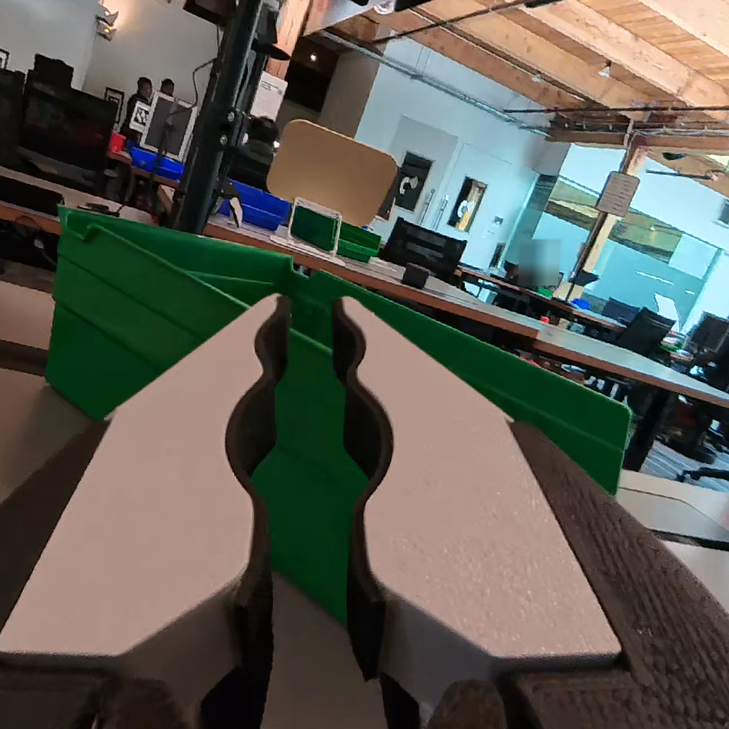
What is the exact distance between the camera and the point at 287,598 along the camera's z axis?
25.9 centimetres

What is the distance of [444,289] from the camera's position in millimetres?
2222

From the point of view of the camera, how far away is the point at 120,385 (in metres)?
0.315

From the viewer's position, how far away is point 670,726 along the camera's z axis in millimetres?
61

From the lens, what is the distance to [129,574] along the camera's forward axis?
0.232 ft

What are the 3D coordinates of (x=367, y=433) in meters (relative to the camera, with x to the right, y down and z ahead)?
(0.000, 0.012, 0.102)

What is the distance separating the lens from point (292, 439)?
10.02 inches

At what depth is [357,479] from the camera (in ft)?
0.783

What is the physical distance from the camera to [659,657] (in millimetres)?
67

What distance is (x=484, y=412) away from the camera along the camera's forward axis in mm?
100
